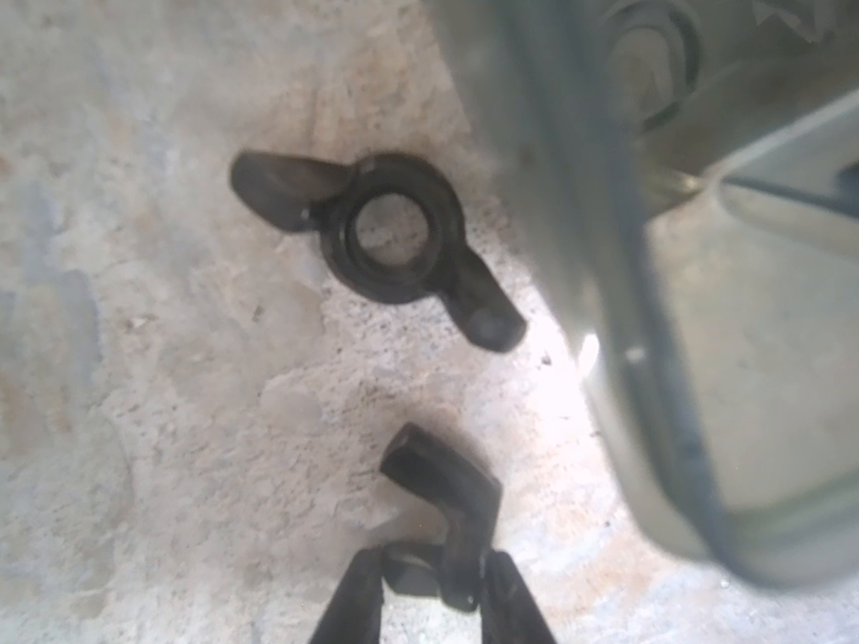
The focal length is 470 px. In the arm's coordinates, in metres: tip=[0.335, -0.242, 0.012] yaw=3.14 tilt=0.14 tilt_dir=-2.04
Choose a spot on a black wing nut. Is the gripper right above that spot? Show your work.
Black wing nut: at (456, 510)
Spot straight below the gripper: (421, 572)
Gap right in the picture ≈ 0.007 m
Gap up in the picture ≈ 0.016 m
Picture right, in the arm's axes = (cos(yaw), sin(yaw)) = (cos(3.14), sin(3.14)) = (-1.000, 0.002)
Picture up, in the arm's axes = (-sin(yaw), cos(yaw)) = (-0.002, -1.000)
Move = gap right × picture right + gap up × picture up = 0.007 × (-1.000, 0.002) + 0.016 × (-0.002, -1.000) = (-0.007, -0.016) m
Target = tip + move = (0.335, -0.242) + (-0.007, -0.016) = (0.328, -0.258) m
Distance to move = √((-0.007)² + (-0.016)²) = 0.017 m
Lined up (within 0.02 m)? 0.017 < 0.02, so yes
